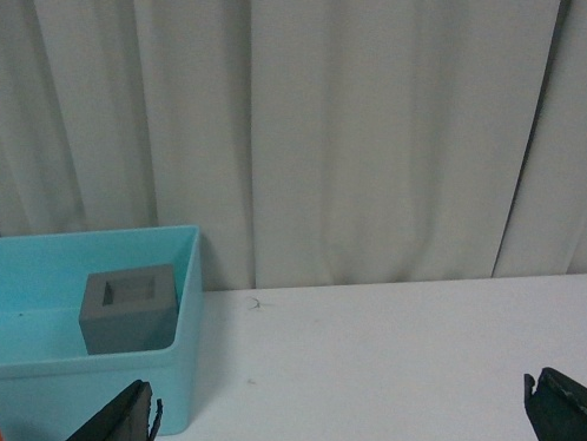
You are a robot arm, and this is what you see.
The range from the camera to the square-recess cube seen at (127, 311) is 43.6 cm.
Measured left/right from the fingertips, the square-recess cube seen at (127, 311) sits 15.5 cm left.
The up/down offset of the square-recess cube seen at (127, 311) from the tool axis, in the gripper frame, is 17.5 cm down.
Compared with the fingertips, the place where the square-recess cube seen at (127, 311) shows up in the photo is higher.
